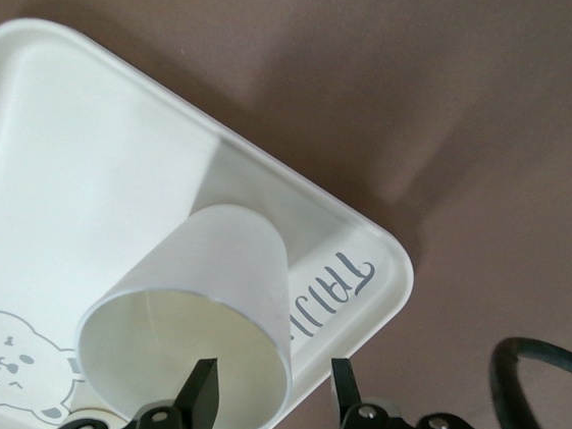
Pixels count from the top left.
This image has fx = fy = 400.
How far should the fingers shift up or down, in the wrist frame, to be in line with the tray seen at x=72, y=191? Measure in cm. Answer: 7.7 cm up relative to the gripper axis.
